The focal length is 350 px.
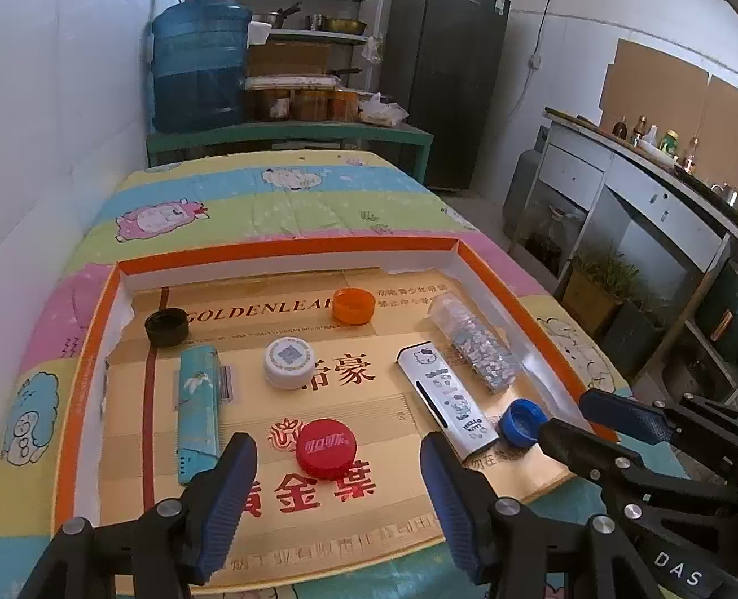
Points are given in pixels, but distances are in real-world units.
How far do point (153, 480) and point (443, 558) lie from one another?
5.81 inches

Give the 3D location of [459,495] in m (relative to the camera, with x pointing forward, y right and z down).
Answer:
(0.077, 0.025, 0.050)

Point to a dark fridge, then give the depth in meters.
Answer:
(444, 77), 1.683 meters

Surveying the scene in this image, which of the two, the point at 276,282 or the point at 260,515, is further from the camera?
the point at 276,282

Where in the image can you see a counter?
[684,209]

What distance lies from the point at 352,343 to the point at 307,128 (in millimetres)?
809

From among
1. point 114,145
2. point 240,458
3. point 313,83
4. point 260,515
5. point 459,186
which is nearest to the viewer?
point 240,458

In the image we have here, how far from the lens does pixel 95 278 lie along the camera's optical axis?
24.6 centimetres

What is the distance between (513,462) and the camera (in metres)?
0.17

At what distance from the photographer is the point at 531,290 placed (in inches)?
13.43

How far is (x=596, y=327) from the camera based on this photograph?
3.676 feet

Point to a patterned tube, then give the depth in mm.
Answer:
(478, 345), 222 mm

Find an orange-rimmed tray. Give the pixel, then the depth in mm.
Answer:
(289, 249), 268 mm

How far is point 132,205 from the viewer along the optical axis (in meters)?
0.39

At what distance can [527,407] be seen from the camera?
196 millimetres

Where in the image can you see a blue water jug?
[201,63]

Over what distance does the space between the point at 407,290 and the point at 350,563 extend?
8.37 inches

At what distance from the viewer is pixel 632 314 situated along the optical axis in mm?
981

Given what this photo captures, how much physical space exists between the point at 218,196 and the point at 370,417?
36.2 centimetres

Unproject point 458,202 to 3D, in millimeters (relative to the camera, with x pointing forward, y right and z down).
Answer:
(2101, 572, -629)

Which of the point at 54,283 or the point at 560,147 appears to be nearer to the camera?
the point at 54,283

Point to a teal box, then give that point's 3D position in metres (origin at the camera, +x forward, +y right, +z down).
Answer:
(198, 412), at (0.151, -0.085, 0.055)

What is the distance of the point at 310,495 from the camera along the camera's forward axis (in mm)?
144
